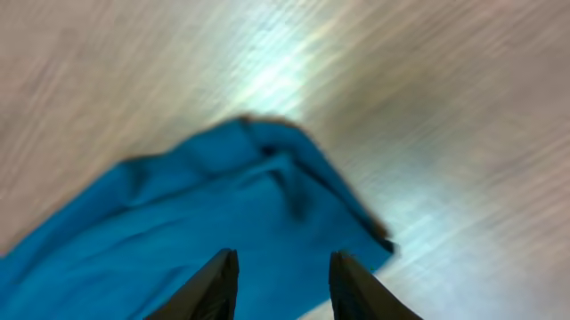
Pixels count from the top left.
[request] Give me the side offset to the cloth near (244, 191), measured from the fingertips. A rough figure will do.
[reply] 0.03 m to the left
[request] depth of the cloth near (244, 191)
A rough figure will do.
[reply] 0.22 m
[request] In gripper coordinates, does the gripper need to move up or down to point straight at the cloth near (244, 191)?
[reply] down
